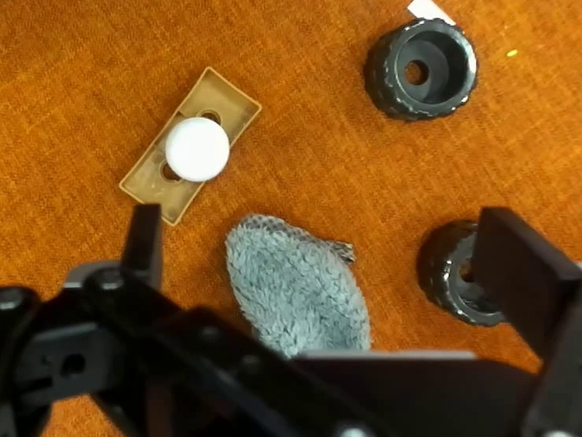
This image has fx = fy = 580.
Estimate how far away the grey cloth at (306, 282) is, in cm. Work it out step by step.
Real size ≈ 6.8 cm
Endpoints: (232, 290), (354, 277)
Size in pixels = √((354 - 232)² + (290 - 277)²) = 123 px
Distance from the camera = focal length · real size / size in pixels = 580 · 6.8 / 123 = 32.1 cm
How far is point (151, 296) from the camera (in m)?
0.111
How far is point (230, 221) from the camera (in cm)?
35.8
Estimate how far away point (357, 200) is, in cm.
36.3
